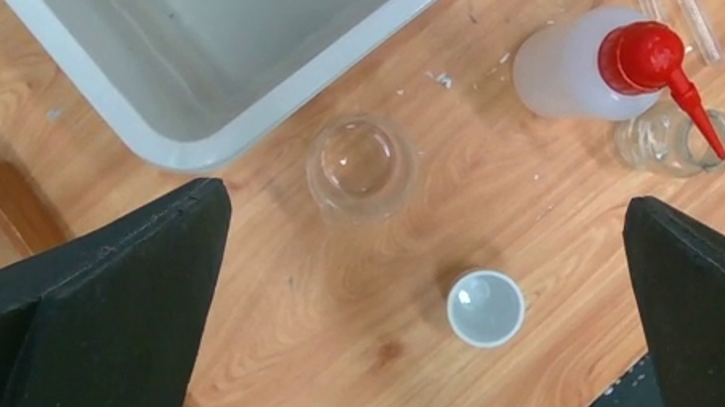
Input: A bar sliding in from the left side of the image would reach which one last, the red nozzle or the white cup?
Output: the red nozzle
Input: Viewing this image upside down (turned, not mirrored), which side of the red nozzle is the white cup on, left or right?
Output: right
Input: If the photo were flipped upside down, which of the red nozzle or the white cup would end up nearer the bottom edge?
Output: the red nozzle
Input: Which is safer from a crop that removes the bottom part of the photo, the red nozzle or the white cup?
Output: the red nozzle
